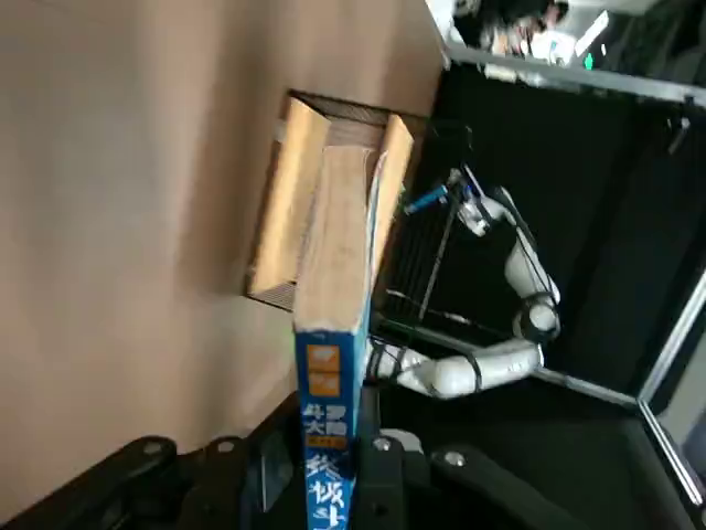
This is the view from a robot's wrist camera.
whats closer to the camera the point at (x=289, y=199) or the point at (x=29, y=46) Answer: point at (x=29, y=46)
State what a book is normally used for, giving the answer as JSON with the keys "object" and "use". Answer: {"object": "book", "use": "reading and looking up information"}
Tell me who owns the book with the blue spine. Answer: I can't tell from the photo who owns the book.
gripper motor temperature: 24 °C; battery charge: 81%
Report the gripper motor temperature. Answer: The gripper motor temperature is 24 °C.
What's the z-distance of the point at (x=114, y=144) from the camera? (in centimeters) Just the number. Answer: 34.2
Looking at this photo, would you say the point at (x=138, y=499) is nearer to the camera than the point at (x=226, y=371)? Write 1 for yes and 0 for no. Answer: 1
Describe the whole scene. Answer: A dark gripper holds a thick book with a blue spine by a black wire-mesh holder that has other pale, book-like objects in it. The holder rests on a plain, light brown surface. Beyond it, a white robot arm stands in front of a black backdrop with a metal frame.
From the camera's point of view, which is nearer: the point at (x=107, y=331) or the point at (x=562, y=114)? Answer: point at (x=107, y=331)
